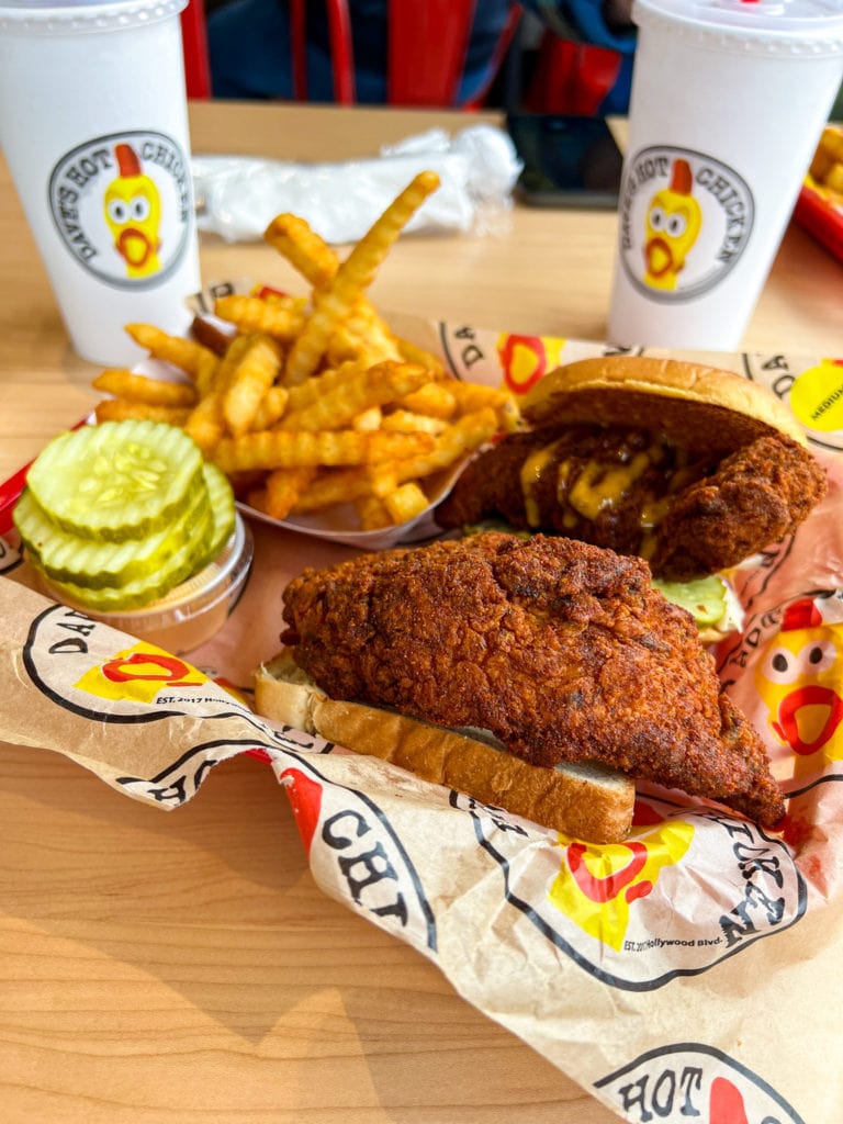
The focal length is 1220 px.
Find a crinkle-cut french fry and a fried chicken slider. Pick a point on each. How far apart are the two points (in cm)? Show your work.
Crinkle-cut french fry: at (315, 450), depth: about 41.8 cm
Fried chicken slider: at (516, 681), depth: about 33.1 cm
Difference across the image: about 9.4 cm
Depth difference = 41.8 - 33.1 = 8.7 cm
Total distance = sqrt(difference across the image^2 + depth difference^2) = sqrt(9.4^2 + 8.7^2) = 12.8 cm
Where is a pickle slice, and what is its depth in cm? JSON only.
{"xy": [98, 553], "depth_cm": 37.8}
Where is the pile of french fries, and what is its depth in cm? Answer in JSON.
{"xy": [316, 388], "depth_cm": 43.1}
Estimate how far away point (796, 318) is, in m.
0.579
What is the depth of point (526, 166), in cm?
68.9
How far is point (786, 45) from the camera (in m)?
0.416
